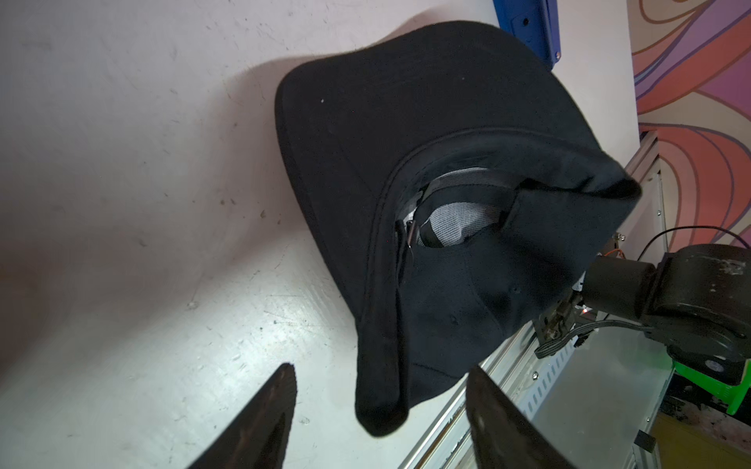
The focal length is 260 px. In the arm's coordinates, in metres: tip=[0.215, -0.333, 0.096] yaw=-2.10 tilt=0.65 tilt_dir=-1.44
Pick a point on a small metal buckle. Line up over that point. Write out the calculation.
Small metal buckle: at (411, 231)
Spot straight below the gripper: (377, 378)
Offset right in the image ≈ 0.049 m
Offset up in the image ≈ 0.044 m
Image right, in the arm's axes = (cos(yaw), sin(yaw)) = (cos(-2.10), sin(-2.10)) = (-0.505, -0.863)
Image up, in the arm's axes = (-sin(yaw), cos(yaw)) = (0.863, -0.505)
Move = offset right * image right + offset up * image up = 0.049 * (-0.505, -0.863) + 0.044 * (0.863, -0.505) = (0.013, -0.065) m
Goal = tip + move = (0.215, -0.333) + (0.013, -0.065) = (0.228, -0.398) m
Length of the move = sqrt(0.013^2 + (-0.065)^2) = 0.066 m
Lined up already (within 0.02 m)? 0.066 >= 0.02, so no
